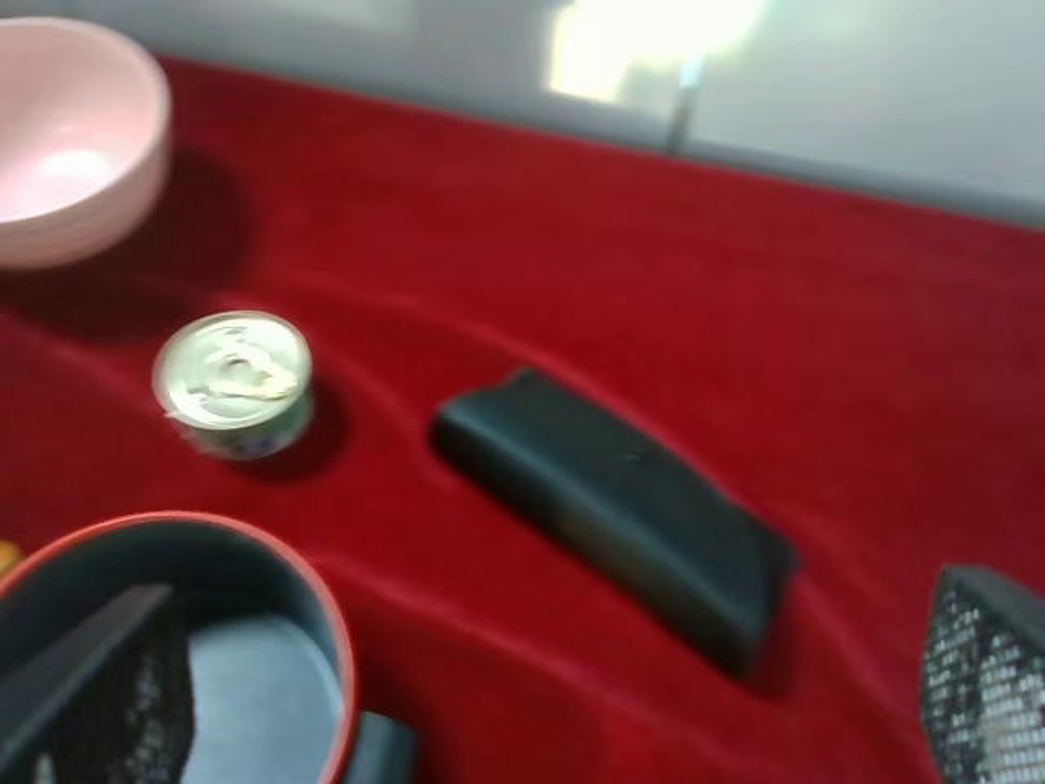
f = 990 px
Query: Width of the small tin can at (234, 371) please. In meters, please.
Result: 0.069 m.
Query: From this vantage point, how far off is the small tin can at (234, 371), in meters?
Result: 0.467 m.
